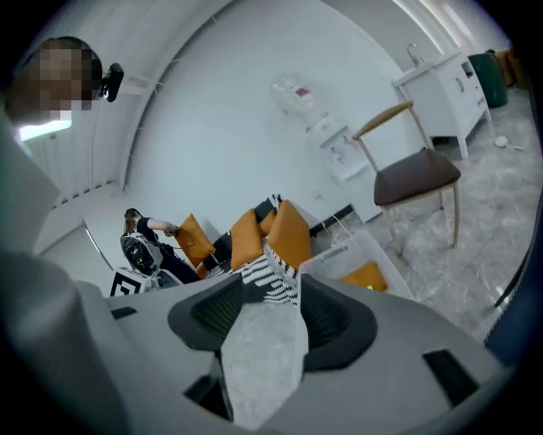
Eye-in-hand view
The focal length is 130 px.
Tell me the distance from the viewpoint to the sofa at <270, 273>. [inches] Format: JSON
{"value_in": 30.0}

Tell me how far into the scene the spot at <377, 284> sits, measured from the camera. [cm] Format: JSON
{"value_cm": 48.1}

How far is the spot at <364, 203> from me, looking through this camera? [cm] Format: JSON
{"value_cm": 85.4}

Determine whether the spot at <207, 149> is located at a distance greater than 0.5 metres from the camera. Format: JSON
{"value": true}

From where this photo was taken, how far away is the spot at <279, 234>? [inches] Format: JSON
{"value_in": 29.6}

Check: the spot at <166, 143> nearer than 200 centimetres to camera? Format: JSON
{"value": true}

